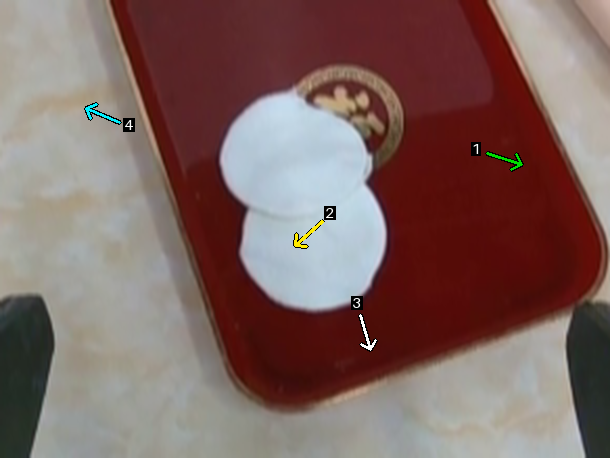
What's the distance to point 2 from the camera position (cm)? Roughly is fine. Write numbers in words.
Thirty-nine centimetres
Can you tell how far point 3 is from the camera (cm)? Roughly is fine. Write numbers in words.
Thirty-nine centimetres
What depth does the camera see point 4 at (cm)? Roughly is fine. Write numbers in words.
Forty-three centimetres
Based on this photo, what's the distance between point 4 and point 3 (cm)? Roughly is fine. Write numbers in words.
Seventeen centimetres
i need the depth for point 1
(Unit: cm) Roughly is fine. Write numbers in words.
Forty-one centimetres
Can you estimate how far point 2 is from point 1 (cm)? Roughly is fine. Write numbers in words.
Eleven centimetres
